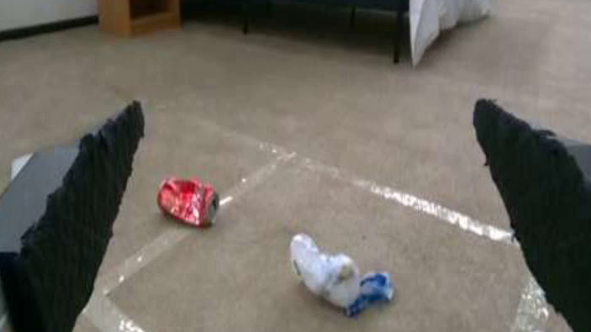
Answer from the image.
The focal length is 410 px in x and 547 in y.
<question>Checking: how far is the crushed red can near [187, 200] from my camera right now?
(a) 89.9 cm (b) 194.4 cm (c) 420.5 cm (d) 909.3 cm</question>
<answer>(a)</answer>
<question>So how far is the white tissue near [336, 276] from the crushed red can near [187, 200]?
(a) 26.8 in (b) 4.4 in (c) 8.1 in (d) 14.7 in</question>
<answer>(d)</answer>
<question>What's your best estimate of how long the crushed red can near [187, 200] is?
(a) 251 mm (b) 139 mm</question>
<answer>(b)</answer>
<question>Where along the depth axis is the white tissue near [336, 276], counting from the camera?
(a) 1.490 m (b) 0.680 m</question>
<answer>(b)</answer>
